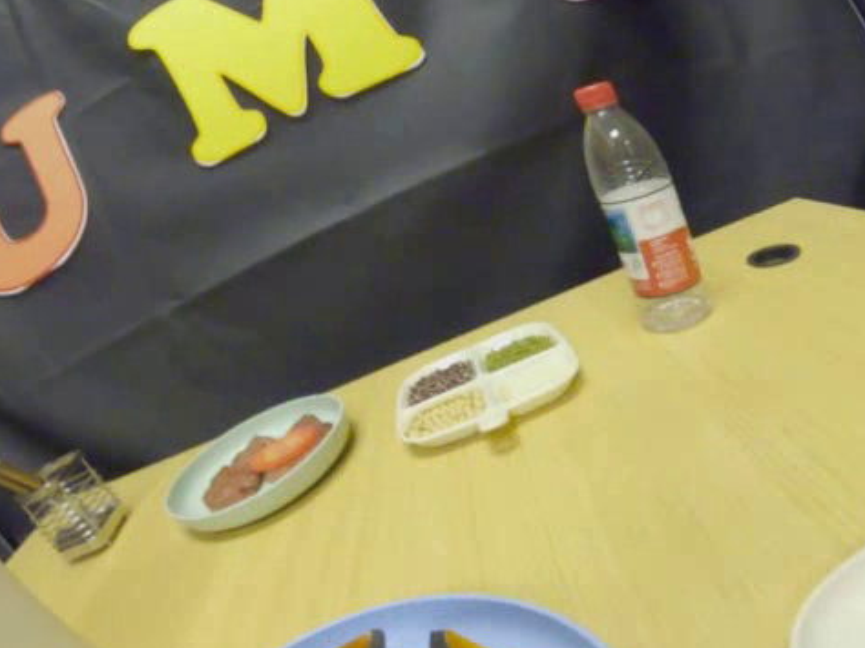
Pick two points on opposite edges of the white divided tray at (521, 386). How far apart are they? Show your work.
Real size ≈ 17.2 cm
Edges: (397, 422), (572, 350)
Size in pixels = √((572 − 397)² + (422 − 350)²) = 189 px
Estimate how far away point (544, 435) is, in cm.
41.7
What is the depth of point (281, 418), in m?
0.654
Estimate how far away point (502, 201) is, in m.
0.765
